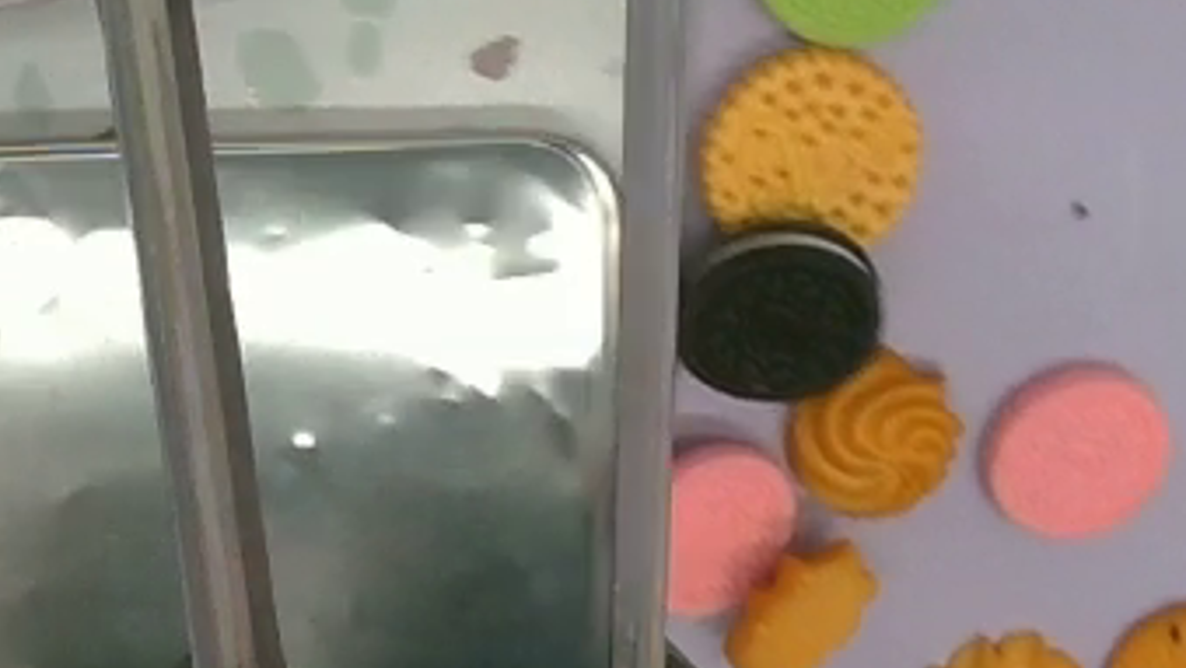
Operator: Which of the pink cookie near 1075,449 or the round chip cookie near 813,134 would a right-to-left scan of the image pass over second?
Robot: the round chip cookie
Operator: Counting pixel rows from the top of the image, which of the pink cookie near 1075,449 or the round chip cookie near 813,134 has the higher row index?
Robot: the pink cookie
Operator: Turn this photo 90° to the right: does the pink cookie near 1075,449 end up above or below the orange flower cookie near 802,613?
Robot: below
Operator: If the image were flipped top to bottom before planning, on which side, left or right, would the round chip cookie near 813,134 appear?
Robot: right
